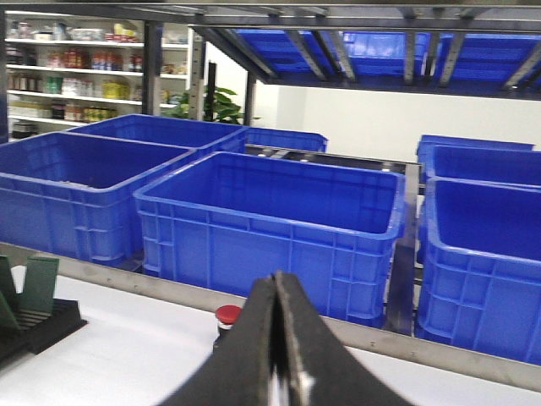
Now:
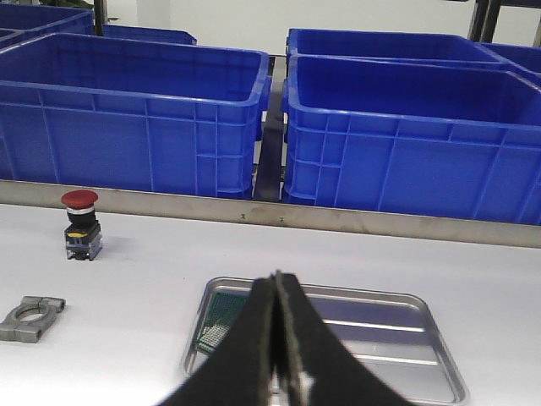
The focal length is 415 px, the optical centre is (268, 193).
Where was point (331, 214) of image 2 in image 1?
[470, 357]
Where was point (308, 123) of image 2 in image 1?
[448, 261]
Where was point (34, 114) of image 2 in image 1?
[200, 229]
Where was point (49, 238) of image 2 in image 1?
[197, 343]
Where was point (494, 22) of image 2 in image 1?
out of view
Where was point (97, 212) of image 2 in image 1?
hidden
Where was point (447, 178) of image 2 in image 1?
out of view
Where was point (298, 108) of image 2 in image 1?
[439, 246]
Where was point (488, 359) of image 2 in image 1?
out of view
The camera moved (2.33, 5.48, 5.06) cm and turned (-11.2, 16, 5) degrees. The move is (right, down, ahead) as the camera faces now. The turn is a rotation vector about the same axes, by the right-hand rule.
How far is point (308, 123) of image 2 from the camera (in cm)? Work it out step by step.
Match in image 1: (448, 261)
Lens distortion: small
Corrected for the turn = (448, 261) rotated by (11.2, -16, -5) degrees = (322, 167)
Disparity in y = 167 − 123 = 44 px
Pixels from centre = 167 − 193 = -26 px
Depth = (focal length × move down − pixels from centre × move ahead) / disparity = (415 × 5.48 − (-26) × 5.06) / 44 = (2274.2 − (-131.56)) / 44 = 2405.76 / 44 = 54.7 cm
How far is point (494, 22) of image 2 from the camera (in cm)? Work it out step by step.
Match in image 1: out of view, so can't triangulate
Depth ≈ 203.1 cm
